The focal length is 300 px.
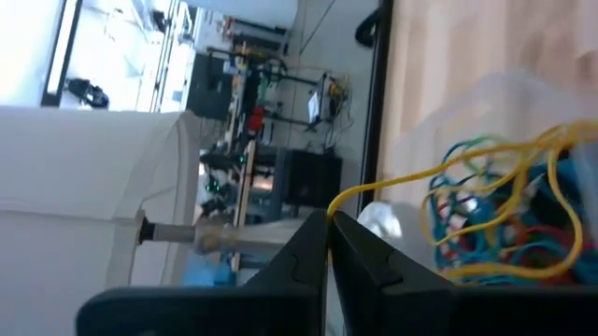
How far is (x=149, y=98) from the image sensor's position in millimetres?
4719

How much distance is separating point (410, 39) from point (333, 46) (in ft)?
11.000

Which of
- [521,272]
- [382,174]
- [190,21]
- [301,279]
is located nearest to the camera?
[301,279]

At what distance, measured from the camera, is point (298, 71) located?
174.39 inches

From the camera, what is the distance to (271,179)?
3159 millimetres

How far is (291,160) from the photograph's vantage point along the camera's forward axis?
2.752 meters

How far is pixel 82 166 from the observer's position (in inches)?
8.40

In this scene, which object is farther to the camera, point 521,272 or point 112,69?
point 112,69

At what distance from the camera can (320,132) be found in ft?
11.493

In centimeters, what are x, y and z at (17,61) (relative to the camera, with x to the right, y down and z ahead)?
(-318.3, -123.0, 335.9)

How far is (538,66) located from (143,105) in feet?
17.346

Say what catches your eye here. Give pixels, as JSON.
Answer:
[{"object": "yellow band", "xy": [439, 173]}]

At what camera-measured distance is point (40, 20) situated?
3.611 m

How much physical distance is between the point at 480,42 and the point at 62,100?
4891mm

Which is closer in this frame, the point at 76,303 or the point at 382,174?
the point at 76,303

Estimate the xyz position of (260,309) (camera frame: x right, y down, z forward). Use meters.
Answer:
(-0.005, 0.016, 0.035)

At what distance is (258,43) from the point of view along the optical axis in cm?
522.7

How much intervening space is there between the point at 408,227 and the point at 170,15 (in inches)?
219.13
